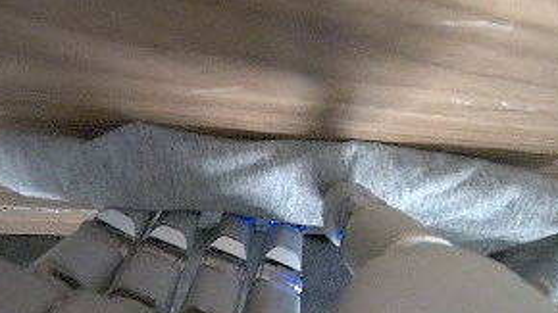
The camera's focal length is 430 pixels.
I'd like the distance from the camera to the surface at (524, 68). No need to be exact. around 4 inches
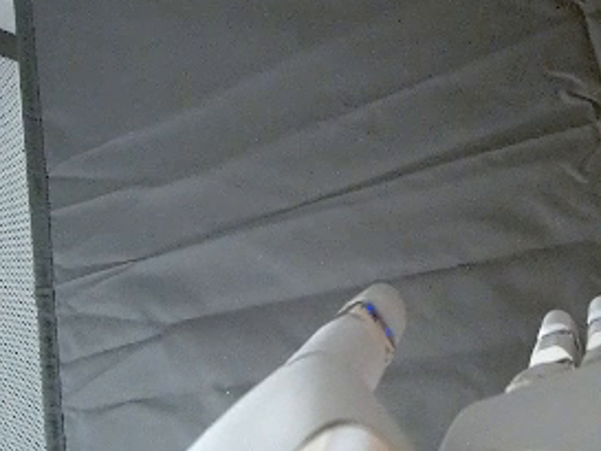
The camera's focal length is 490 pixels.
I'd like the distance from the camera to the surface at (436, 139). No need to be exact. around 20 inches
